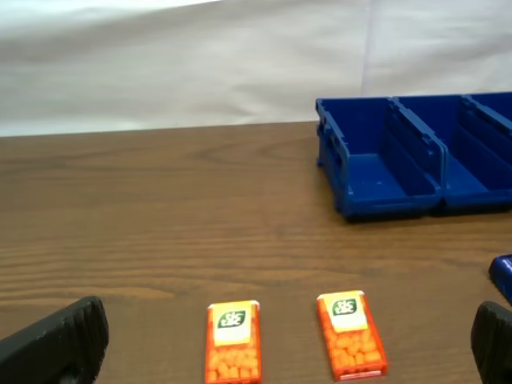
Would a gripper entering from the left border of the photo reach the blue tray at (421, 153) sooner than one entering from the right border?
no
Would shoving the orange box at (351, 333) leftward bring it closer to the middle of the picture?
yes
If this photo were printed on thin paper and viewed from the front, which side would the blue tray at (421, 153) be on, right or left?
right
